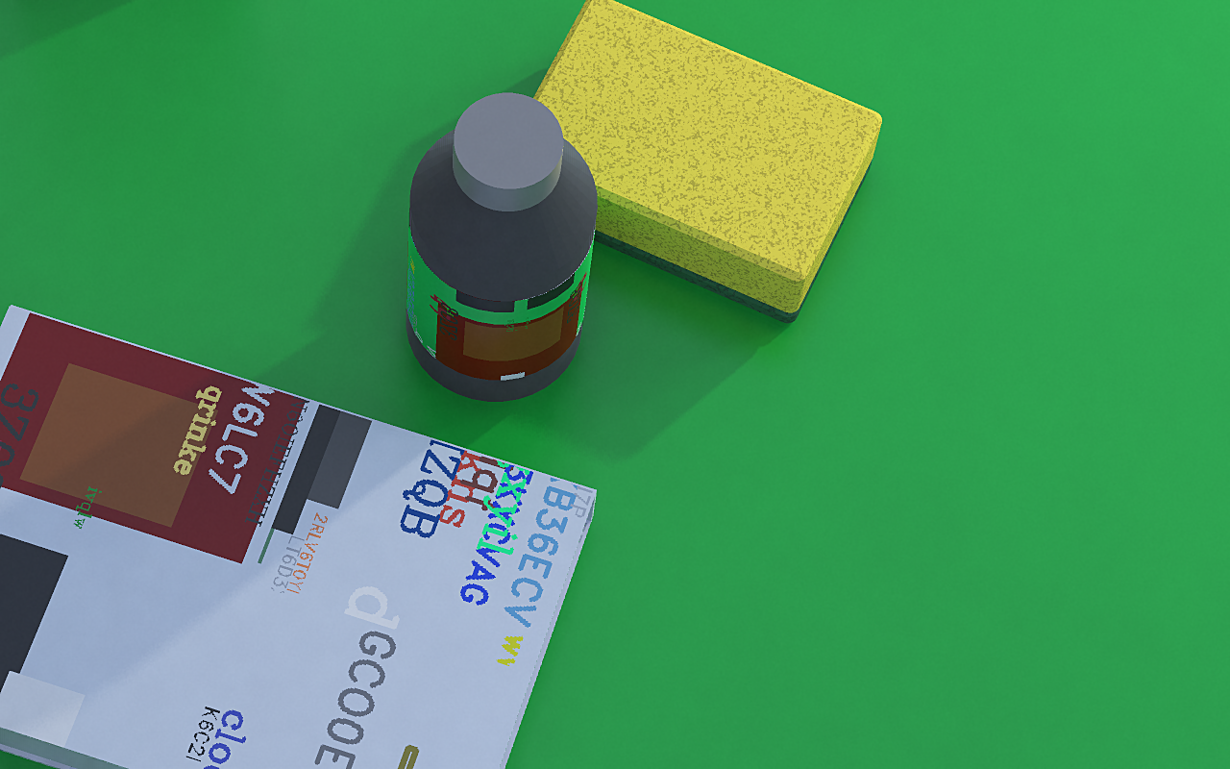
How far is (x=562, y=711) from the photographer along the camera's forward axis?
3.610 feet

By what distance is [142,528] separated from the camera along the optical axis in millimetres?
1095

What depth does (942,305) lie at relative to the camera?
1.164m

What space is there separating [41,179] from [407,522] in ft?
0.540

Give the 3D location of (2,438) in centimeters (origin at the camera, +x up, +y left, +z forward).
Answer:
(-1.6, 17.5, 110.4)

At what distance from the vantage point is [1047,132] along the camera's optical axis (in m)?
1.193

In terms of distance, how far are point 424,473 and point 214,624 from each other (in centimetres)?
7.5

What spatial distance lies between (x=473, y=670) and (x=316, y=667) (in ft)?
0.144

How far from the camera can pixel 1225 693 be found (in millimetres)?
1116

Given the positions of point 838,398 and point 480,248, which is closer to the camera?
point 480,248

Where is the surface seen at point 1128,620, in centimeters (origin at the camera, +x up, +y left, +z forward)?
(-6.9, -15.0, 112.4)

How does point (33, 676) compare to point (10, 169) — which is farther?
point (10, 169)

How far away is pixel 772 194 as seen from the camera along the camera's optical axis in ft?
3.745

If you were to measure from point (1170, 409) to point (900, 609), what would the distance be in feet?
0.350

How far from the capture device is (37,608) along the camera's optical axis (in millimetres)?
1082

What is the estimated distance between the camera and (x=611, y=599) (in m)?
1.116
